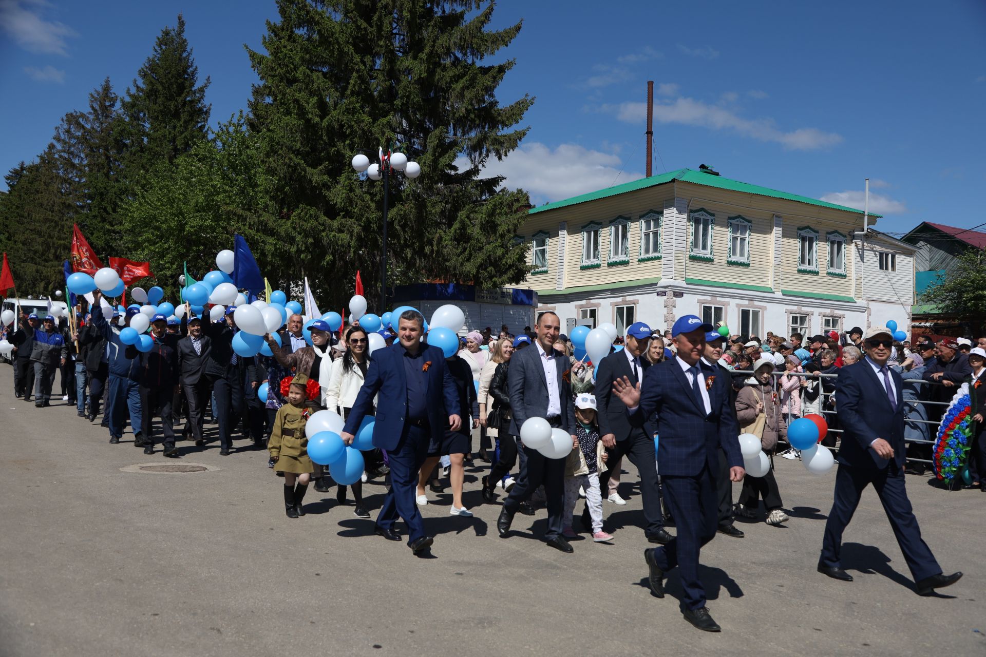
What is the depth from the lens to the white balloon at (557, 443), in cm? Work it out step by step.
Edge pixels: (566, 431), (548, 458)
Real size parallel to the image plane ≈ 26.9 cm
Apparent size = √((566 - 548)² + (458 - 431)²) = 32 px
Focal length ≈ 780 px
Distance = focal length · real size / apparent size = 780 · 26.9 / 32 = 655.7 cm
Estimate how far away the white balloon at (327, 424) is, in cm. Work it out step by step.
Edge pixels: (305, 424), (344, 424)
Real size parallel to the image plane ≈ 34.4 cm
Apparent size = 344 - 305 = 39 px
Distance = focal length · real size / apparent size = 780 · 34.4 / 39 = 688.0 cm
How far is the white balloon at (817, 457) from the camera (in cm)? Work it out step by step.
Edge pixels: (801, 459), (834, 459)
Real size parallel to the image plane ≈ 31.1 cm
Apparent size = 834 - 801 = 33 px
Distance = focal length · real size / apparent size = 780 · 31.1 / 33 = 735.1 cm
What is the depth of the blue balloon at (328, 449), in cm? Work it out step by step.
Edge pixels: (306, 447), (345, 447)
Real size parallel to the image plane ≈ 32.6 cm
Apparent size = 345 - 306 = 39 px
Distance = focal length · real size / apparent size = 780 · 32.6 / 39 = 652.0 cm
